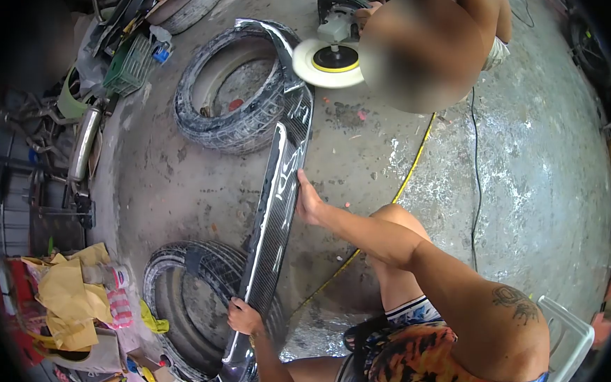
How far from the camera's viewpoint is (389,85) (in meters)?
0.79

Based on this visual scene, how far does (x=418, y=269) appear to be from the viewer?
288mm

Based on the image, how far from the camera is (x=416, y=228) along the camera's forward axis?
1.335 feet

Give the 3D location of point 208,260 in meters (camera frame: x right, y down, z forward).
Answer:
(-0.320, 0.225, 0.626)

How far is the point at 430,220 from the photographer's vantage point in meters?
0.66

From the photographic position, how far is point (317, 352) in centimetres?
72.0

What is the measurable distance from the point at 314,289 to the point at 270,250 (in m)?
0.34

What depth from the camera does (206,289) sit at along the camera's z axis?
89.9 cm

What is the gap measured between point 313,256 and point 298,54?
70.1 cm

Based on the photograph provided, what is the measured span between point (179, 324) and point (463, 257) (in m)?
1.44

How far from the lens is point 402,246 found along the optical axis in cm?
32.8

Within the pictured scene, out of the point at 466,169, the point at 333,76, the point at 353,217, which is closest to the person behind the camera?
the point at 353,217

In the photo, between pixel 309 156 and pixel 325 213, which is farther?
pixel 309 156

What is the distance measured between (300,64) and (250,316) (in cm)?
71.4

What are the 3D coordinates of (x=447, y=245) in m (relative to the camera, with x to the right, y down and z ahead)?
(0.519, 0.194, 0.642)

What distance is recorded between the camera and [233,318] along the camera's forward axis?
0.48m

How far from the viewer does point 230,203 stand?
35.02 inches

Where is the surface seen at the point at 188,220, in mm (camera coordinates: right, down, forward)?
(-595, 145, 967)

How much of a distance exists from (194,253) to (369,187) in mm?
654

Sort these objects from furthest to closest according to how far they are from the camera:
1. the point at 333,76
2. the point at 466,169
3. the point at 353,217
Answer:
the point at 466,169 > the point at 333,76 > the point at 353,217

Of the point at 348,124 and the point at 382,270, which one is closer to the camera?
the point at 382,270

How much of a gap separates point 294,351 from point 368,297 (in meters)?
0.42
